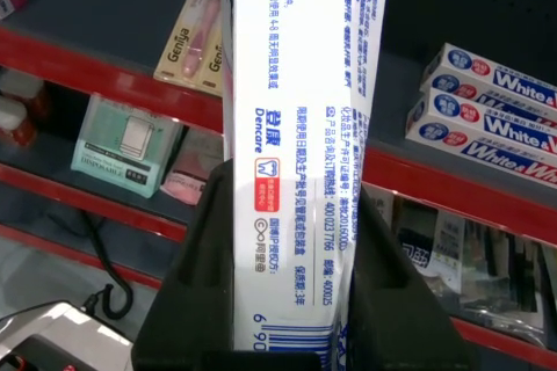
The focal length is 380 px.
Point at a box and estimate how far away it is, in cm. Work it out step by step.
Pixel: (462, 128)
Edge pixels: (508, 172), (525, 119)
Size in the image = sqrt((525 - 508)^2 + (172 - 119)^2) = 56 px
Real size ≈ 5.3 cm
Depth = focal length * real size / size in the image = 380 * 5.3 / 56 = 36.0 cm
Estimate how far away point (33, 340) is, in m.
0.897
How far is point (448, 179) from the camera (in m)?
0.373
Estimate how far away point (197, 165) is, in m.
0.781
